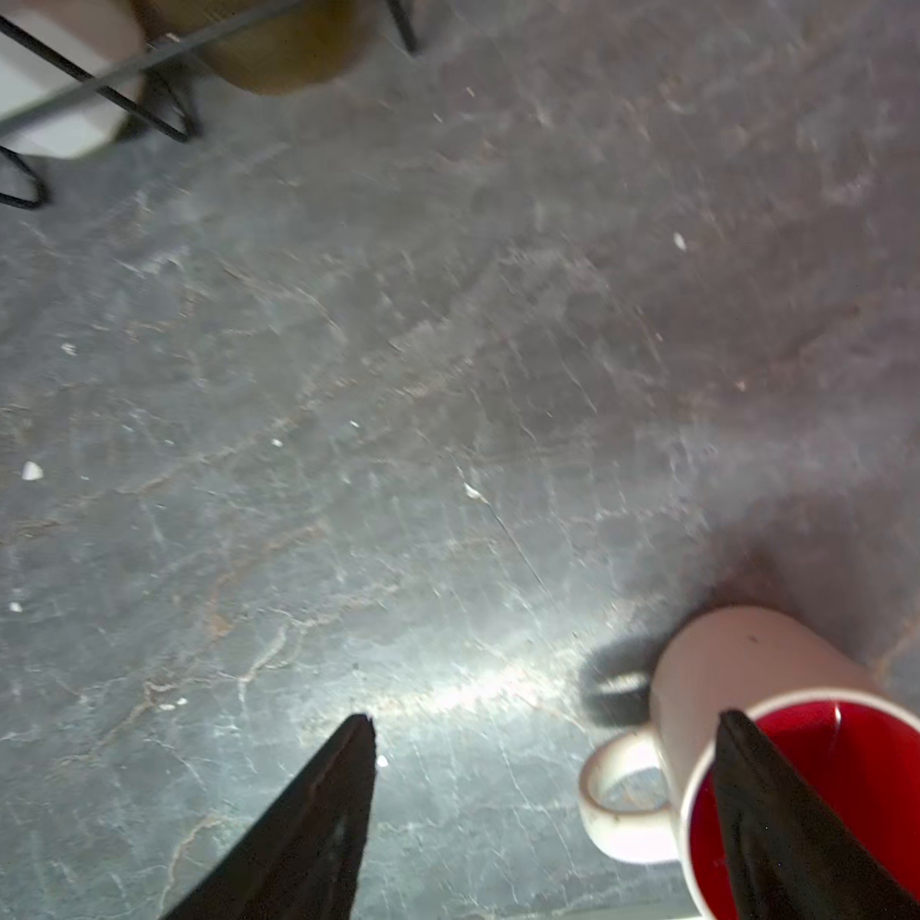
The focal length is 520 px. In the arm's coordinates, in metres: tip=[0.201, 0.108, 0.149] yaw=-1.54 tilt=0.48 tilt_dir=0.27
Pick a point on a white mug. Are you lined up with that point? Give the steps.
White mug: at (749, 662)
Spot straight below the gripper: (571, 564)
Offset right in the picture: about 0.062 m
Offset up in the picture: about -0.019 m
Picture right, in the arm's axes = (cos(yaw), sin(yaw)) = (cos(-1.54), sin(-1.54)) = (0.031, -1.000)
Picture up, in the arm's axes = (-sin(yaw), cos(yaw)) = (1.000, 0.031)
Move = offset right * picture right + offset up * picture up = 0.062 * (0.031, -1.000) + (-0.019) * (1.000, 0.031) = (-0.017, -0.063) m
New position = tip + move = (0.201, 0.108) + (-0.017, -0.063) = (0.184, 0.045) m
Distance to move = sqrt((-0.017)^2 + (-0.063)^2) = 0.065 m
Lined up (within 0.02 m)? 0.065 >= 0.02, so no
